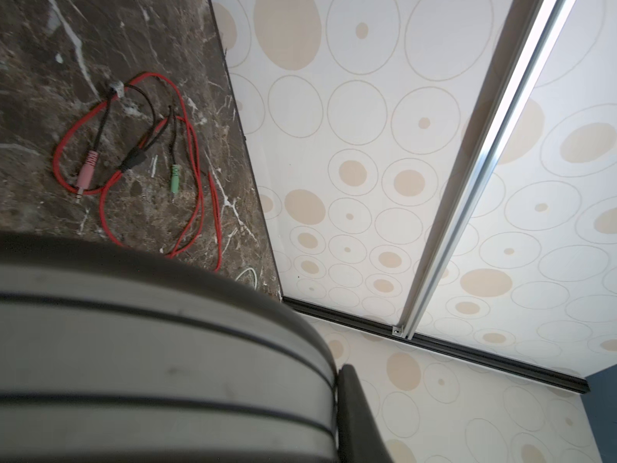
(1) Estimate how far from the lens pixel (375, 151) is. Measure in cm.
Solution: 47.5 cm
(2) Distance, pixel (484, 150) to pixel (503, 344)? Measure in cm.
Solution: 63.3 cm
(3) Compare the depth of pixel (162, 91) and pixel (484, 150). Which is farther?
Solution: pixel (484, 150)
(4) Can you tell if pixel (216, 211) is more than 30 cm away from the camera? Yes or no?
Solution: yes
